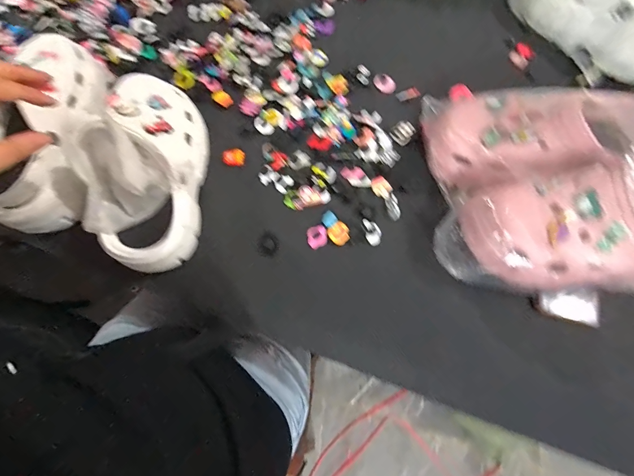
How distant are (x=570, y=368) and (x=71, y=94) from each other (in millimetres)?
664

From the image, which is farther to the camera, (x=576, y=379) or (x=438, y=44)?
(x=438, y=44)

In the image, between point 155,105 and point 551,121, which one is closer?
point 551,121

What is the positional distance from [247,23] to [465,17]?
1.177ft

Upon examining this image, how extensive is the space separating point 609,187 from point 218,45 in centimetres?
53.7

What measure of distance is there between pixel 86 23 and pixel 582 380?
2.752 ft

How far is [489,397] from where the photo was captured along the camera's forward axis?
1.168ft

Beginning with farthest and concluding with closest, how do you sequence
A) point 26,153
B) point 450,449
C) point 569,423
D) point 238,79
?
1. point 450,449
2. point 238,79
3. point 569,423
4. point 26,153

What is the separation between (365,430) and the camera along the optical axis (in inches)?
40.28

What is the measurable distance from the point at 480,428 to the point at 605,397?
0.795 metres

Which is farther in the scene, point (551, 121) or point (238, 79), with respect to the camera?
point (238, 79)

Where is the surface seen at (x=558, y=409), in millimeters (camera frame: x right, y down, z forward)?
(257, 182, 346)

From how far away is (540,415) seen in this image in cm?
34.5

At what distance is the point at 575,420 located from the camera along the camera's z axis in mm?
340

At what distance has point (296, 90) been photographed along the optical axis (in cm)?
48.6

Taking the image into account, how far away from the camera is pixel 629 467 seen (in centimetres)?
32.2

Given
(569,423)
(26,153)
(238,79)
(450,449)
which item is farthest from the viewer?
(450,449)

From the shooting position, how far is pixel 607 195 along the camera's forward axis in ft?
1.002

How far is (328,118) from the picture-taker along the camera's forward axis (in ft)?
1.516

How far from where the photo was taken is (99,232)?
1.108 feet

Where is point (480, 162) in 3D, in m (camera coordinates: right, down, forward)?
(0.190, -0.088, 0.379)

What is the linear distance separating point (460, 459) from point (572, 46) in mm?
1086

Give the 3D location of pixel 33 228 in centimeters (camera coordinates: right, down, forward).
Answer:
(-33.0, -1.1, 37.9)
